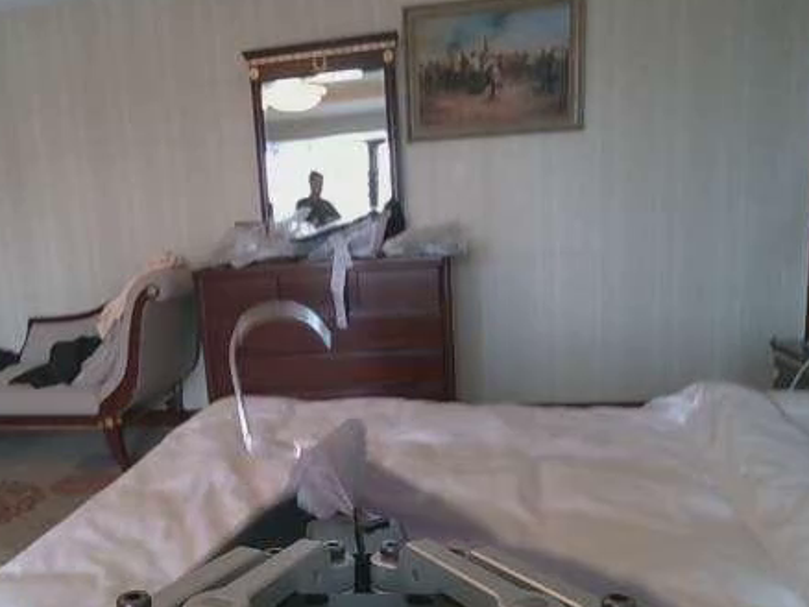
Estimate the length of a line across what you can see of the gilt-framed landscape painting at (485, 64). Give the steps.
Actual span ≈ 78.4 cm
Endpoints: (408, 70), (581, 57)
Apparent span = √((581 - 408)² + (70 - 57)²) = 173 px
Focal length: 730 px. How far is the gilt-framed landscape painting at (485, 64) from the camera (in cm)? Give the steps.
Distance from the camera = focal length · actual span / apparent span = 730 · 78.4 / 173 = 330.8 cm
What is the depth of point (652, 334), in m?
3.449
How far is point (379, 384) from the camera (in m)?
3.274
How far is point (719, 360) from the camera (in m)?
3.407
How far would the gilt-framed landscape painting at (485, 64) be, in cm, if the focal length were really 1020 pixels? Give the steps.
Distance from the camera = focal length · actual span / apparent span = 1020 · 78.4 / 173 = 462.2 cm
